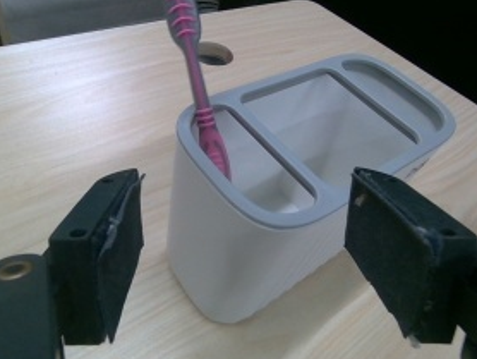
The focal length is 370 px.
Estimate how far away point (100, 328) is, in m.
0.072
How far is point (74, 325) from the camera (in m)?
0.071
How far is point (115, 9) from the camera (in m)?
1.770
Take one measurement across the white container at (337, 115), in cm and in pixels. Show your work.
Physical size ≈ 17.1 cm
Edges: (169, 249), (403, 77)
Size in the image = √((403 − 169)² + (249 − 77)²) = 290 px
